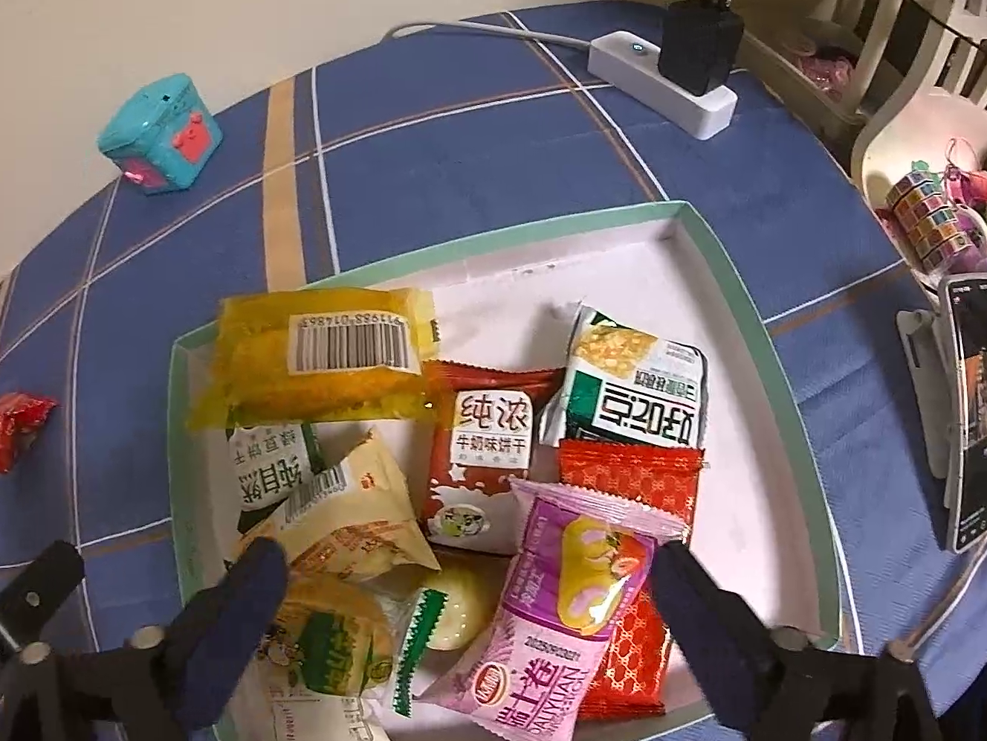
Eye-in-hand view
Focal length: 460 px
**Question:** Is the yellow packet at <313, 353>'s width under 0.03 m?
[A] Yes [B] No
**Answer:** B

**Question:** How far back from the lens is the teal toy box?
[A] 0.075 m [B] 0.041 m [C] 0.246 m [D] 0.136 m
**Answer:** C

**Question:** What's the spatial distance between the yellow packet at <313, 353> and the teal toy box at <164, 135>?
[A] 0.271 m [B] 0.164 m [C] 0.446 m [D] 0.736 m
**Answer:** A

